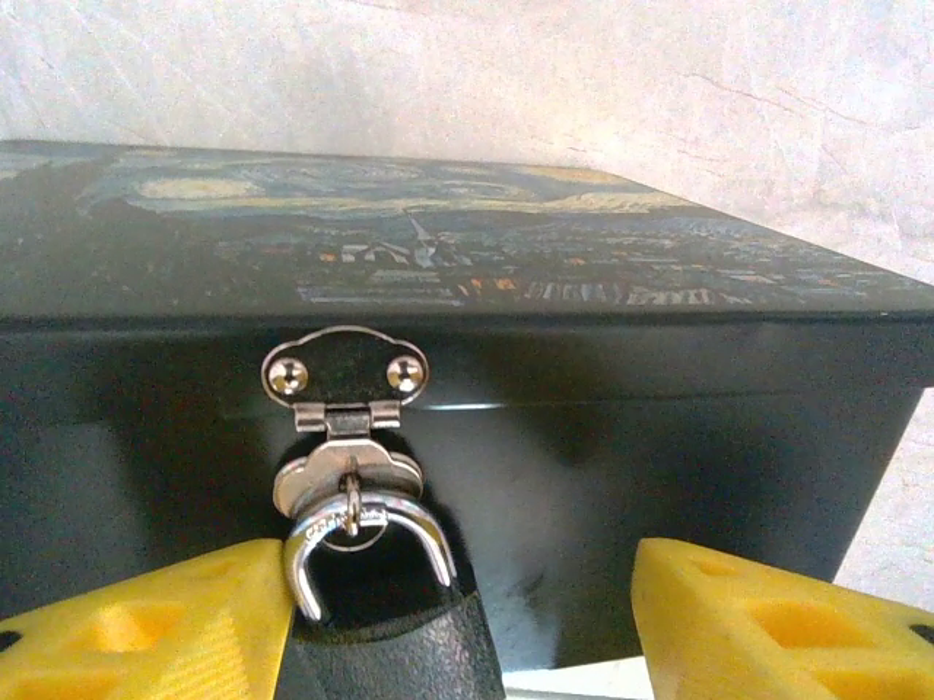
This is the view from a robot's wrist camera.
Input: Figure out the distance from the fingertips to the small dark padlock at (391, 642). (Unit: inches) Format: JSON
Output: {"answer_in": 0.6}
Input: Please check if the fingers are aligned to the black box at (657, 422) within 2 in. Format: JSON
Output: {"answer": true}
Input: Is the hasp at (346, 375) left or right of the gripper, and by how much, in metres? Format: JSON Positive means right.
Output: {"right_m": -0.017}
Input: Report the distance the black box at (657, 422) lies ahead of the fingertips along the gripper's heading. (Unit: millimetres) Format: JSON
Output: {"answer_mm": 17}
